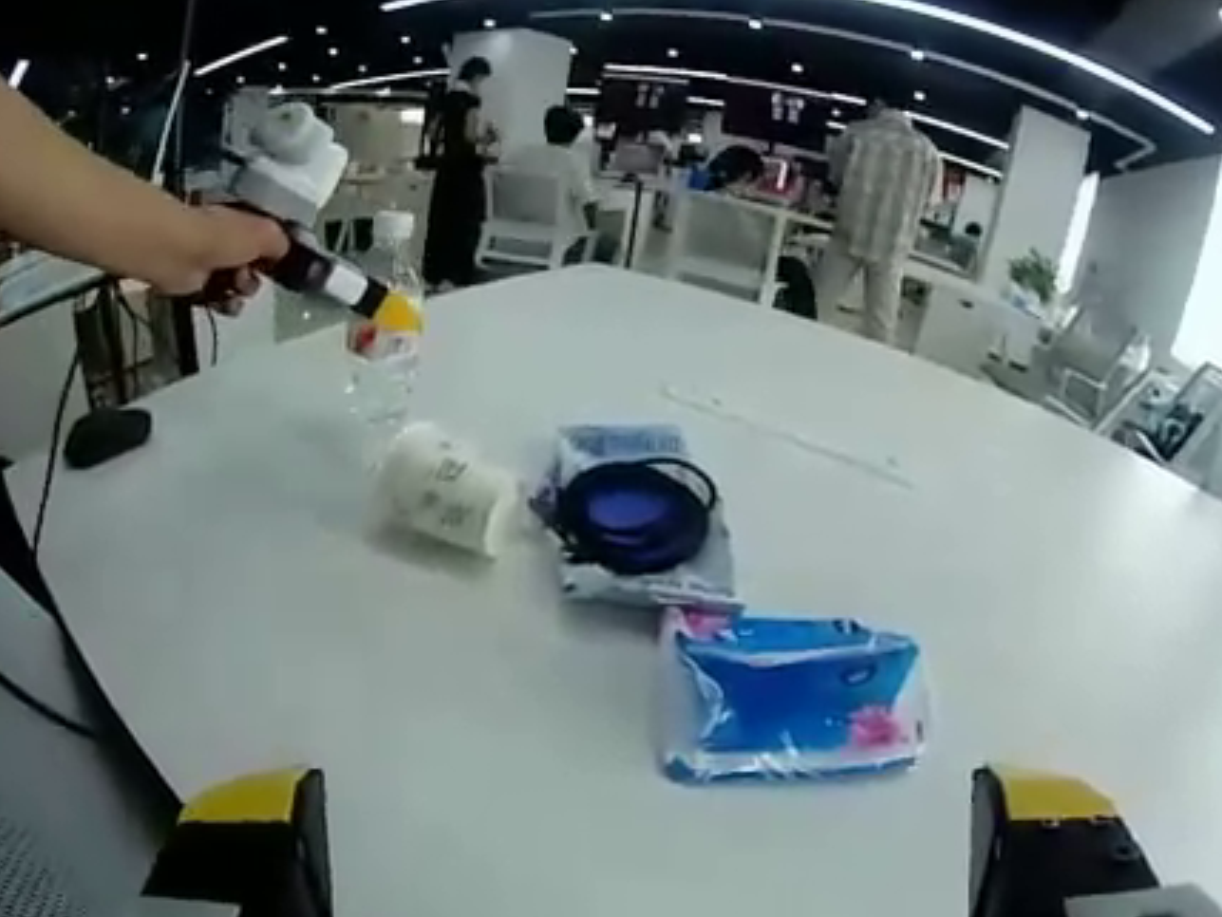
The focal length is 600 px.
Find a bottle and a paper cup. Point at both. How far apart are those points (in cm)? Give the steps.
Bottle: at (385, 343), depth ≈ 40.9 cm
Paper cup: at (454, 499), depth ≈ 33.7 cm
Offset in the image plane ≈ 14.8 cm
Depth offset = 40.9 − 33.7 = 7.2 cm
Total distance = √(offset in the image plane² + depth offset²) = √(14.8² + 7.2²) = 16.5 cm
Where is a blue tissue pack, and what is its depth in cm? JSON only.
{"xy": [770, 699], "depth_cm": 26.8}
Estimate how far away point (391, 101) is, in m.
4.538
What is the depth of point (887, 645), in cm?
28.0
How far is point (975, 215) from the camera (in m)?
4.642
